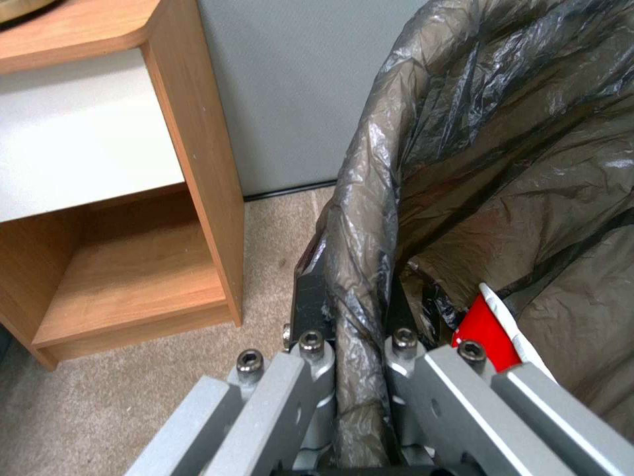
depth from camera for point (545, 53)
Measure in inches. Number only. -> 5.8
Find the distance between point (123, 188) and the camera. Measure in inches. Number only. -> 17.8
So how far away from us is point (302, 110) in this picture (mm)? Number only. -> 752
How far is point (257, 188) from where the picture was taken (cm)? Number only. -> 85.4
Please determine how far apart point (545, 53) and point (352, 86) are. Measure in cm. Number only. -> 62.2
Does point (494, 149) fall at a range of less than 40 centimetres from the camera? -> Yes.
